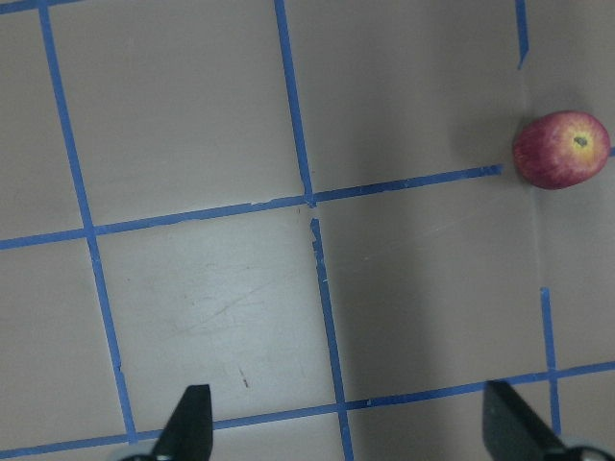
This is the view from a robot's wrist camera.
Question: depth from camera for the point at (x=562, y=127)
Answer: 41.5 centimeters

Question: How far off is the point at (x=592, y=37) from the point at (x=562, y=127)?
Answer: 10.9 centimeters

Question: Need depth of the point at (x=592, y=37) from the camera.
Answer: 44.2 centimeters

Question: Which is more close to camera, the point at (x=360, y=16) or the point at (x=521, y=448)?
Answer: the point at (x=521, y=448)

